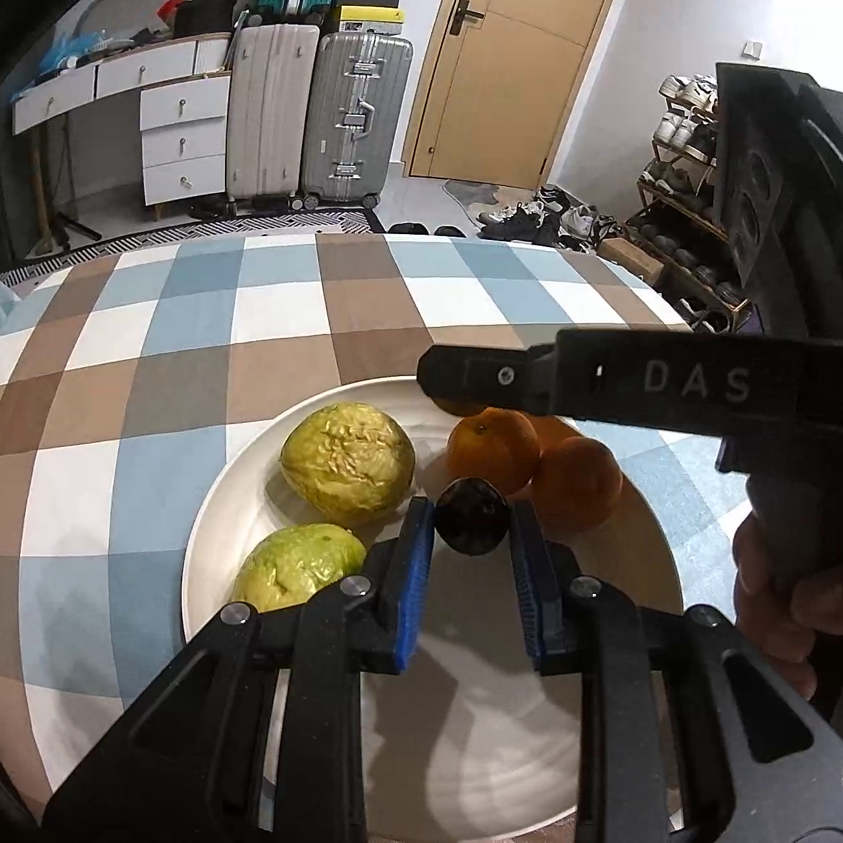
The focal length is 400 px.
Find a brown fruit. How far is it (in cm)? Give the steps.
Position in the image: (495, 446)
Edge pixels: (450, 433), (537, 462)
Apparent size = sqrt((537 - 450)**2 + (462 - 433)**2) = 92 px
Actual size ~ 3.9 cm
Depth = focal length * actual size / apparent size = 400 * 3.9 / 92 = 17.0 cm
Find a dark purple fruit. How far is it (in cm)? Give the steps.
Position in the image: (473, 516)
Edge pixels: (444, 489), (499, 544)
Apparent size = sqrt((499 - 444)**2 + (544 - 489)**2) = 78 px
Actual size ~ 2.5 cm
Depth = focal length * actual size / apparent size = 400 * 2.5 / 78 = 12.8 cm
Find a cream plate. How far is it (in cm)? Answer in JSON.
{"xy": [469, 742], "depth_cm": 10.8}
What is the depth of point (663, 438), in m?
0.254
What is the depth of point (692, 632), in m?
0.062
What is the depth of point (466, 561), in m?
0.160
